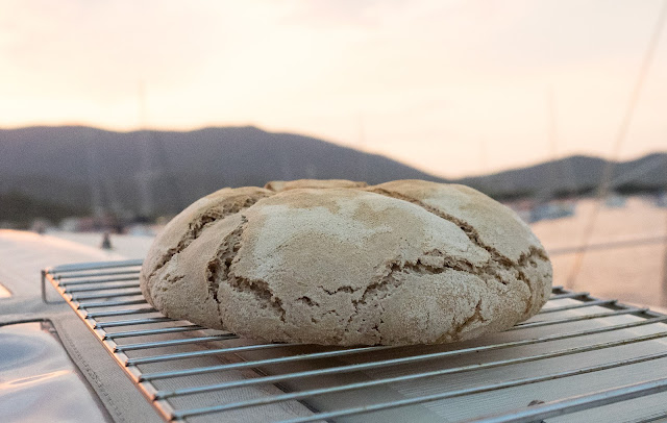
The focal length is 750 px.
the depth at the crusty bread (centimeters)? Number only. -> 39.7
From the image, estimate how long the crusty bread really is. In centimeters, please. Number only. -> 22.5
